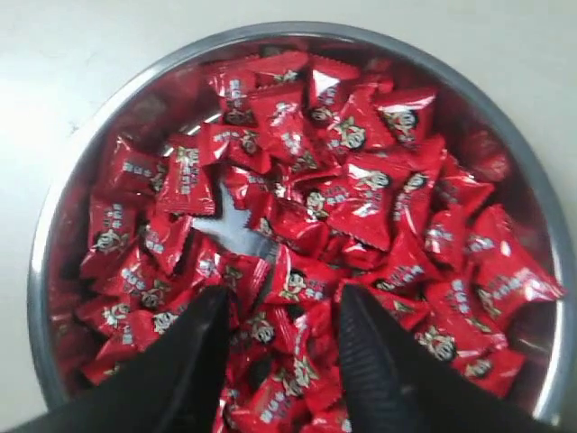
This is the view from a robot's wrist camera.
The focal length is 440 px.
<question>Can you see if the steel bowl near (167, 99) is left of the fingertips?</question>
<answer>Yes</answer>
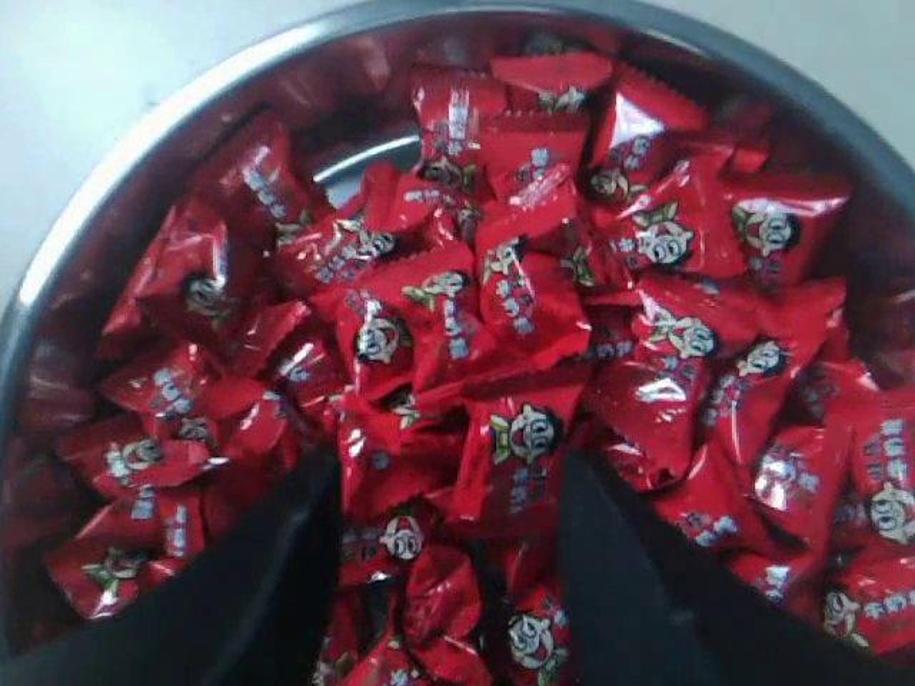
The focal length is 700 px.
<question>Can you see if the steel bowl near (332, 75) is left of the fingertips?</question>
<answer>Yes</answer>
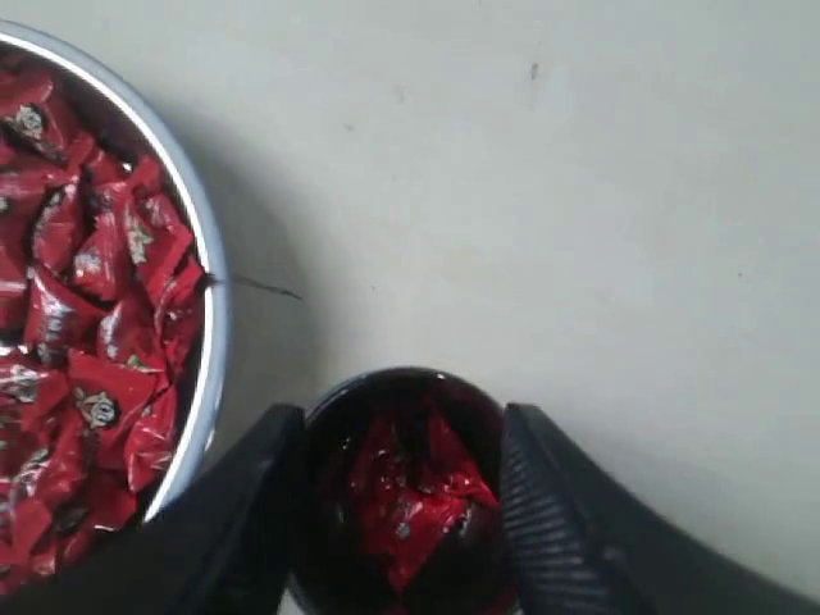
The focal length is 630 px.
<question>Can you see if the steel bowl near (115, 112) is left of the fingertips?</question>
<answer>Yes</answer>
